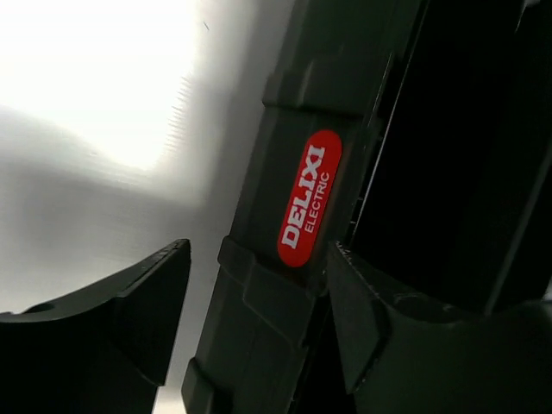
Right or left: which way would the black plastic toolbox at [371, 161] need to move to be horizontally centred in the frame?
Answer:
left
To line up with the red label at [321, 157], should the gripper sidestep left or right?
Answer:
right
